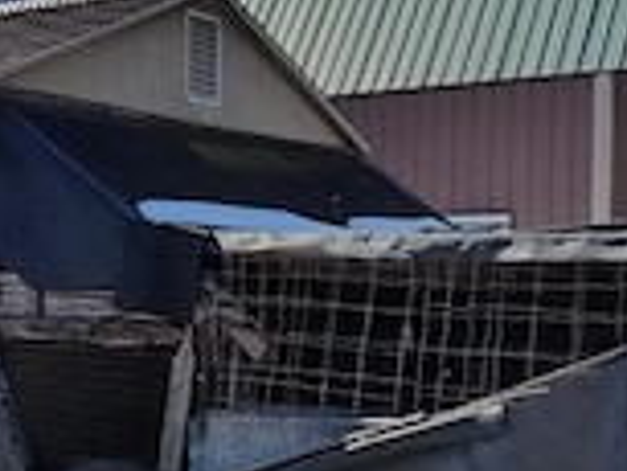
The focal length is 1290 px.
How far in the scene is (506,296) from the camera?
496 centimetres

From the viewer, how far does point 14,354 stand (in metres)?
5.71

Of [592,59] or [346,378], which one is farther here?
[592,59]

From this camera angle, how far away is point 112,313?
548 centimetres

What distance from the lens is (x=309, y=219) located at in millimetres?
7222

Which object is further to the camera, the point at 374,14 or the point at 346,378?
the point at 374,14

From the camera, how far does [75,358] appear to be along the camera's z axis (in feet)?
18.3

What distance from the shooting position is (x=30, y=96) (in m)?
6.32

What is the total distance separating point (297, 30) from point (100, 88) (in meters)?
7.54

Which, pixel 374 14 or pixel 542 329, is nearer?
pixel 542 329

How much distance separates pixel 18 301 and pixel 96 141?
3.52 feet

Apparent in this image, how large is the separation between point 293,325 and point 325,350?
0.18 meters

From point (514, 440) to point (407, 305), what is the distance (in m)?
0.84

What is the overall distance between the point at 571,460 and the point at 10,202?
110 inches

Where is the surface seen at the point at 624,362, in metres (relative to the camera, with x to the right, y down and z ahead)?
(0.99, 0.42, 4.36)

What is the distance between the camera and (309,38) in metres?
14.1

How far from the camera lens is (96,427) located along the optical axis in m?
5.60

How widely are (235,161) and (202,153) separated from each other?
0.28 m

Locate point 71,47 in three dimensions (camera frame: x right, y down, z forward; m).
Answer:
(-1.25, -0.96, 6.51)

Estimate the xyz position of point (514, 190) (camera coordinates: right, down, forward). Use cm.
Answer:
(182, -41, 1251)

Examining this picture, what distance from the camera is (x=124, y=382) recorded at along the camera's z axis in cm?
552
